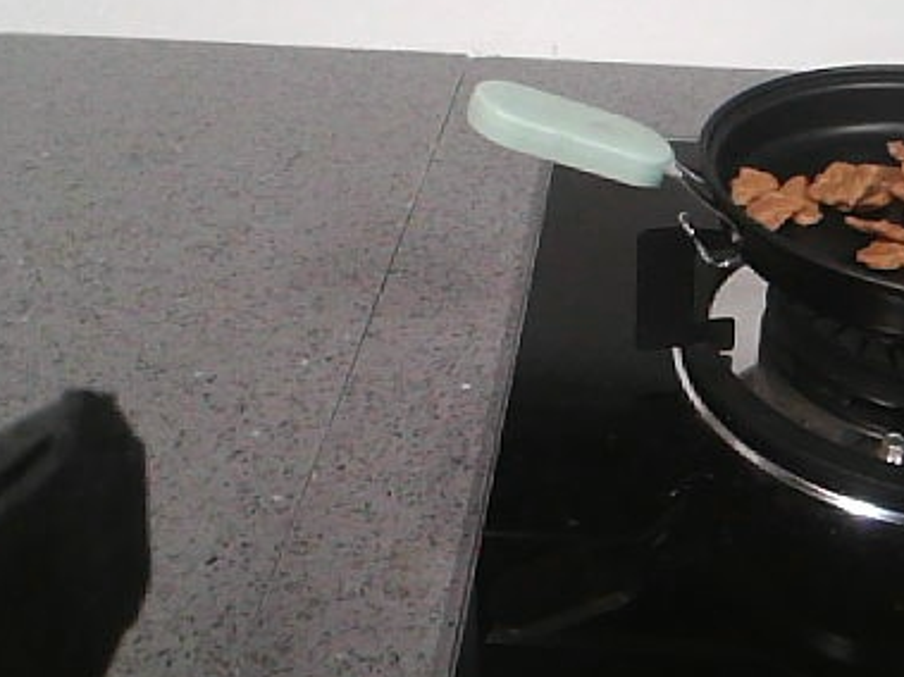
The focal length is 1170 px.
How much distance lies between the pale green handle near (533, 120) and the black frying pan near (785, 125), point to point?
Answer: 0.138 m.
What's the biggest dimension of the pale green handle near (533, 120)?
Answer: 0.064 m.
How far away from the viewer does the black frying pan near (785, 125) sit?
Answer: 0.449 m.
What's the distance from my viewpoint to the pale green handle near (533, 120)?
Answer: 0.346 m.
